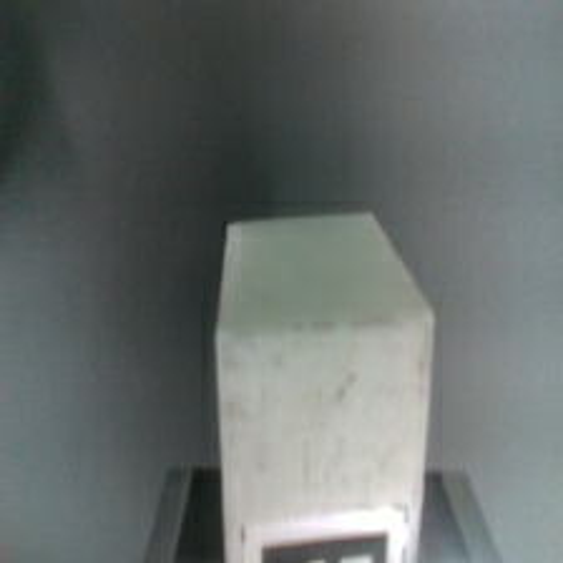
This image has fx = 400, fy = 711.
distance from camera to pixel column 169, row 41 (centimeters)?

Roughly 10.6cm

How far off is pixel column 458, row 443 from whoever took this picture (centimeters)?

Roughly 13.7cm

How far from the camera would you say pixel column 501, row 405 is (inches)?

Roughly 5.3in

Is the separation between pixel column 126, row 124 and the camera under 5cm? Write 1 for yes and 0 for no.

0

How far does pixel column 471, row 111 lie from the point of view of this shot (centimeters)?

Roughly 11.7cm

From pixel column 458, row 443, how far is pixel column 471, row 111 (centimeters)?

Roughly 6.3cm

